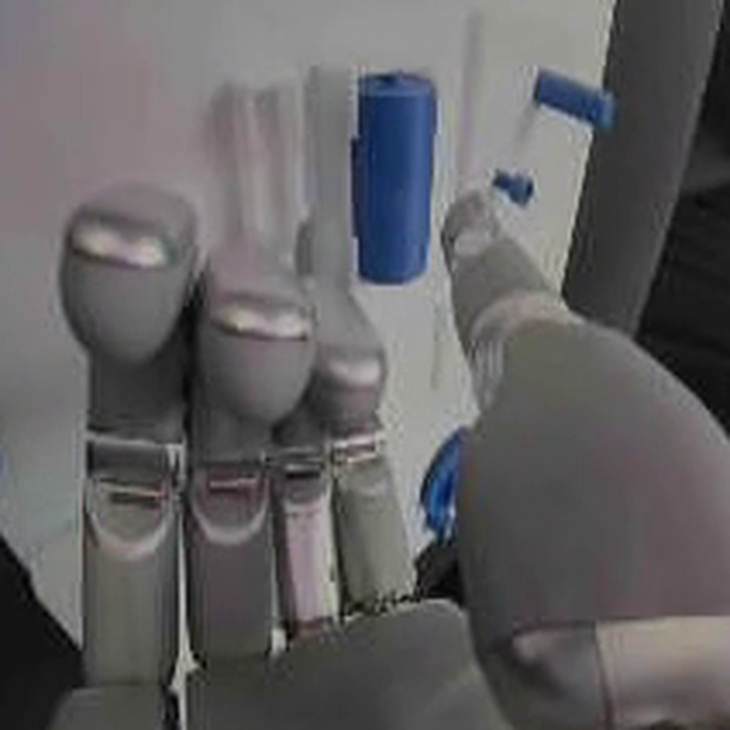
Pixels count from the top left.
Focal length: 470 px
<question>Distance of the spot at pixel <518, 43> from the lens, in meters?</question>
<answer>0.197 m or so.</answer>
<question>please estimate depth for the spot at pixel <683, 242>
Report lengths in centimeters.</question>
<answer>Looks like 166.5 cm.</answer>
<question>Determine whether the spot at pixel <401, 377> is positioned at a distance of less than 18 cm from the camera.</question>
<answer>No</answer>
